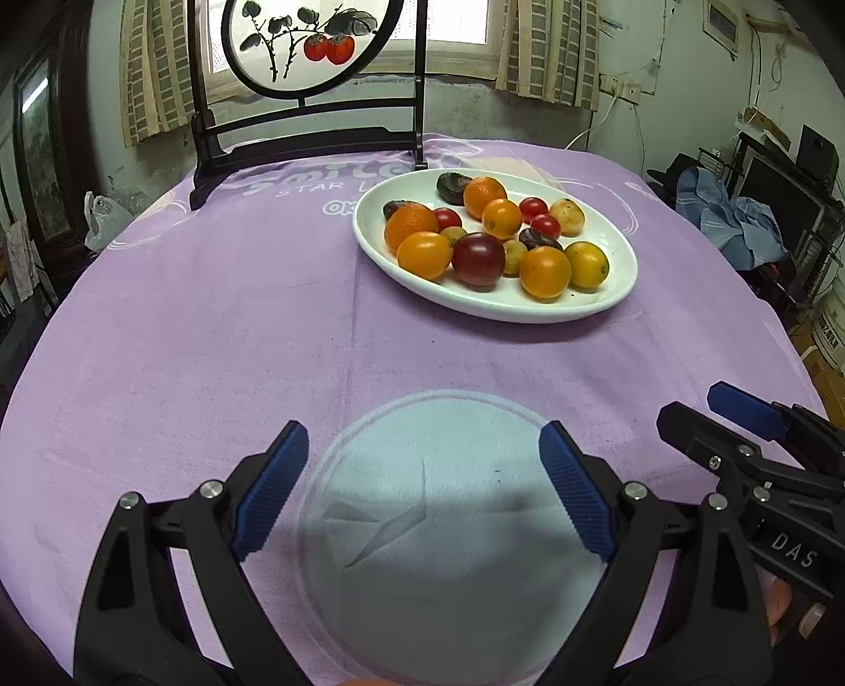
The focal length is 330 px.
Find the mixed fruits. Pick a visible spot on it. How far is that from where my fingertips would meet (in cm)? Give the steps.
Where the fingertips would meet: pixel (421, 419), depth ≈ 13.1 cm
Mixed fruits: pixel (478, 259), depth ≈ 21.2 cm
Forward = object depth − fingertip depth = 21.2 − 13.1 = 8.1 cm
Right of the fingertips ≈ 3.8 cm
Down from the fingertips ≈ -8.5 cm
Total distance = √(forward² + right² + down²) = √(8.1² + 3.8² + (-8.5)²) = 12.3 cm
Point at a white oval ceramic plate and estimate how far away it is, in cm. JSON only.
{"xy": [528, 309], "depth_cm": 17.8}
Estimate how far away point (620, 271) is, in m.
0.24
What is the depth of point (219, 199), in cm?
37.2
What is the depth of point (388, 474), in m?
0.15
